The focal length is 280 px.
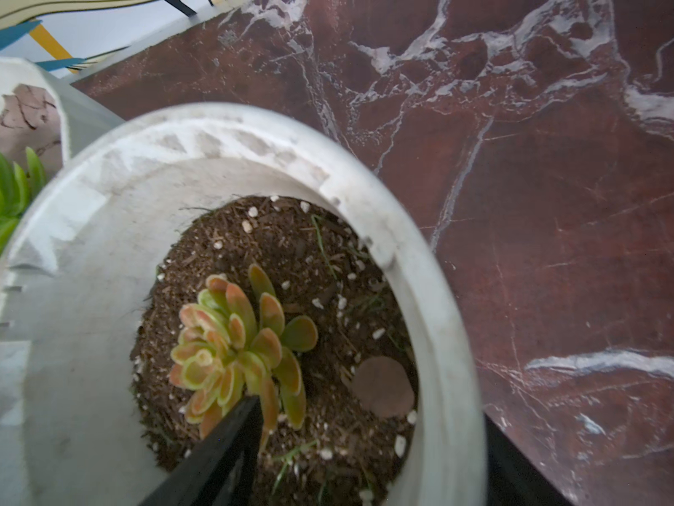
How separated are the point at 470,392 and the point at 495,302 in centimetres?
14.8

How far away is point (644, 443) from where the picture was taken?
156 millimetres

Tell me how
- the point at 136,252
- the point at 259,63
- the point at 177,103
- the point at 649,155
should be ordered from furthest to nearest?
1. the point at 177,103
2. the point at 259,63
3. the point at 649,155
4. the point at 136,252

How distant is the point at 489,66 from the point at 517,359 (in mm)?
190

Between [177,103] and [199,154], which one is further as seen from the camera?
[177,103]

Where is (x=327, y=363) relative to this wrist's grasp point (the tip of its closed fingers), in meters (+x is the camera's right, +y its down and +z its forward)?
(-0.009, -0.010, 0.014)

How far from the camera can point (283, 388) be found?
0.10 meters

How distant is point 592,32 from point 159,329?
1.019 ft

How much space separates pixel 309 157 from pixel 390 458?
9.9 cm

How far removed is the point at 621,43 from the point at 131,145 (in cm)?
28.2

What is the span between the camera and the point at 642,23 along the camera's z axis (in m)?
0.17

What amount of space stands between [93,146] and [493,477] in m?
0.15

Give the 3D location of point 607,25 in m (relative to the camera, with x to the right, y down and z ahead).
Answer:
(0.181, -0.141, 0.177)

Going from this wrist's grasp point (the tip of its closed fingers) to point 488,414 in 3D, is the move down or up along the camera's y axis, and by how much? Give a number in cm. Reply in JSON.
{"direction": "down", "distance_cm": 4.9}

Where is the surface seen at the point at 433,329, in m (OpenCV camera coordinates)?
(0.021, 0.016, 0.062)

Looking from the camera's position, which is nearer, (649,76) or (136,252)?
(136,252)

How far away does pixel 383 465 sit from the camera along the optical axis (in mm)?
101

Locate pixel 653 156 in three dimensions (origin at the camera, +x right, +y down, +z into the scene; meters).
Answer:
(0.198, -0.056, 0.164)

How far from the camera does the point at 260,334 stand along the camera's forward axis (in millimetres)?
107

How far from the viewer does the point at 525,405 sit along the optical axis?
0.17m

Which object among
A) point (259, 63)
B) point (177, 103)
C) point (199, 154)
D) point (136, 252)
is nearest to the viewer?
point (199, 154)

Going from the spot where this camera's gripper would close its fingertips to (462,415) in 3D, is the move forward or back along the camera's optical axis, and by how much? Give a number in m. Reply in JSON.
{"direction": "back", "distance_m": 0.037}

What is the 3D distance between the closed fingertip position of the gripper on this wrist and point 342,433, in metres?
0.02

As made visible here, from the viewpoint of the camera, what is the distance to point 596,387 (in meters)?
0.17

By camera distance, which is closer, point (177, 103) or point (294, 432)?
point (294, 432)

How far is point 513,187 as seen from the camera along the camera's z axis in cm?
18.7

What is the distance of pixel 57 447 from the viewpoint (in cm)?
11.6
